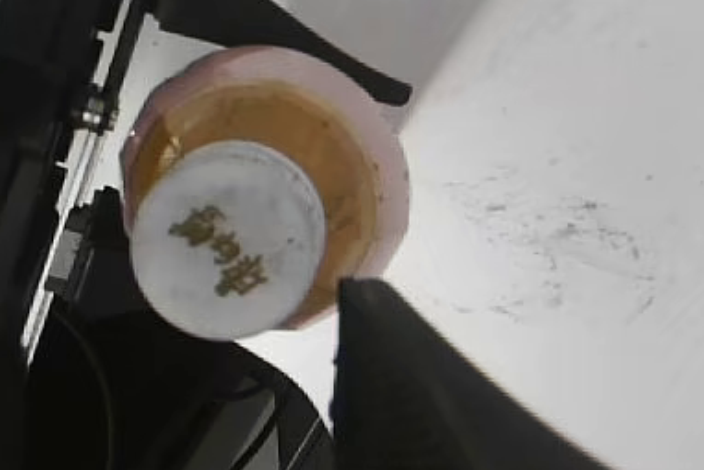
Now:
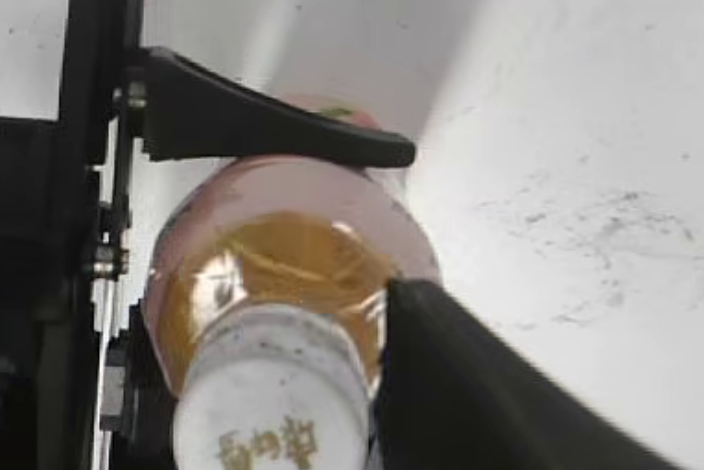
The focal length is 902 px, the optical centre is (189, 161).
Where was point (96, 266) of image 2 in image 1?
[85, 115]
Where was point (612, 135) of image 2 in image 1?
[586, 143]
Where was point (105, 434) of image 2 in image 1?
[48, 294]
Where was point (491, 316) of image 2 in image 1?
[431, 293]
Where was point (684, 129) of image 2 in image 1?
[654, 152]
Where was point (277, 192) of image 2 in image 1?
[281, 65]
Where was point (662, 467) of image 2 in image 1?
on the gripper
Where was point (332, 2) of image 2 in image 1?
out of view
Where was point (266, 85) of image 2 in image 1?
hidden
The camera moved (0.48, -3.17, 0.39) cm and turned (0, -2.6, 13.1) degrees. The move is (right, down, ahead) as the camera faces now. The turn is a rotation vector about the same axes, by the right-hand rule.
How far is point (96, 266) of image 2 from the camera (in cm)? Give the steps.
Match in image 1: (85, 115)
Lens distortion: small
Without the rotation = (85, 115) rotated by (0, 2.6, -13.1) degrees = (118, 135)
Shift in y = 135 - 266 = -131 px
Pixels from centre = 135 - 161 = -26 px
Depth = (focal length * move down - pixels from centre * move ahead) / shift = (902 * (-3.17) - (-26) * 0.39) / (-131) = (-2859.34 - (-10.14)) / (-131) = -2849.2 / (-131) = 21.7 cm
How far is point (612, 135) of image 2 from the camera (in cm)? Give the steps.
Match in image 1: (586, 143)
Lens distortion: small
Without the rotation = (586, 143) rotated by (0, 2.6, -13.1) degrees = (621, 46)
Shift in y = 46 - 135 = -89 px
Pixels from centre = 46 - 161 = -115 px
Depth = (focal length * move down - pixels from centre * move ahead) / shift = (902 * (-3.17) - (-115) * 0.39) / (-89) = (-2859.34 - (-44.85)) / (-89) = -2814.49 / (-89) = 31.6 cm
